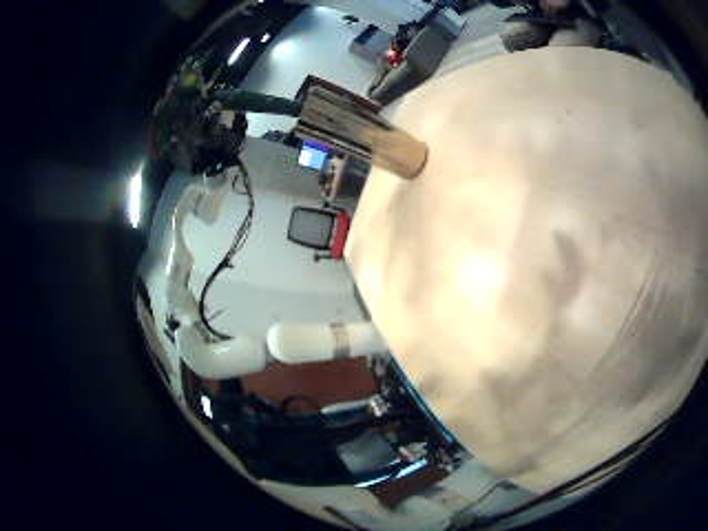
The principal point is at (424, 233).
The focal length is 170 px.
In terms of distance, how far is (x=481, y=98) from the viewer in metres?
0.278

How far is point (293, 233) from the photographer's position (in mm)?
1541

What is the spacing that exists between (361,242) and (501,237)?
0.477 metres

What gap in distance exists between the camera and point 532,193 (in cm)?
18.8

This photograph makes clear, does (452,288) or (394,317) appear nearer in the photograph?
(452,288)

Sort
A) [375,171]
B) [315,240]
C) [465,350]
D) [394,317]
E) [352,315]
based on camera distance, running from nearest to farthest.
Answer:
[465,350] < [394,317] < [375,171] < [315,240] < [352,315]

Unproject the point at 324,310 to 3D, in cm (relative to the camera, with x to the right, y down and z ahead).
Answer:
(-117.9, 89.8, 163.4)

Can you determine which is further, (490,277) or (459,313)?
(459,313)

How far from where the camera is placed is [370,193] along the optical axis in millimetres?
590

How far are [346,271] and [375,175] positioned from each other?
6.670 feet

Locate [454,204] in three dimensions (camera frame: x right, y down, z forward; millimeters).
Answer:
(51, -50, 283)

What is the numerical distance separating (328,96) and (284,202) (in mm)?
2450

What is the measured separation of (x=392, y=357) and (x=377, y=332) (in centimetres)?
8.4

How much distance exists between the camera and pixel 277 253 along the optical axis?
1588mm

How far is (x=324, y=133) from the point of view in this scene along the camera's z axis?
0.793 feet

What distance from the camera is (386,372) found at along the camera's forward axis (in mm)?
389

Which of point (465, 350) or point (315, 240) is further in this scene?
point (315, 240)

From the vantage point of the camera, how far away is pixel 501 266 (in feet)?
0.667

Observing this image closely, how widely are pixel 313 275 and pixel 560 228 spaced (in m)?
2.357

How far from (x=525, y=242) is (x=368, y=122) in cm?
33.1

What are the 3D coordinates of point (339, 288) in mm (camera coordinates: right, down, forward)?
(-1136, 729, 1984)

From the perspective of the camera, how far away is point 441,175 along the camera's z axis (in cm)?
32.2

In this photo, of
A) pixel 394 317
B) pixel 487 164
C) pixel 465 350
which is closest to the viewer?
pixel 465 350
